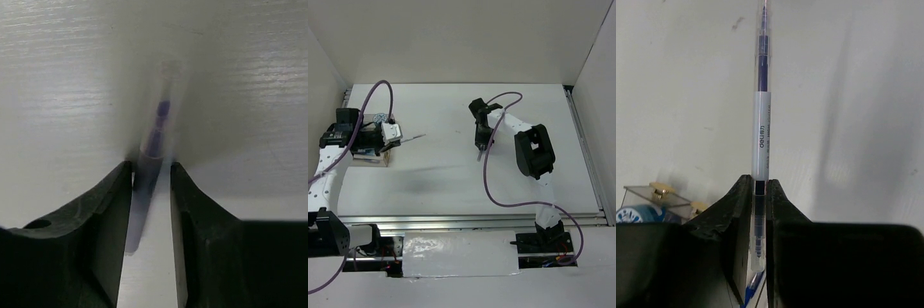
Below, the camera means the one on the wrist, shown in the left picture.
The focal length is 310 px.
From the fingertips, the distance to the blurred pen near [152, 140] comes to 0.019 m.
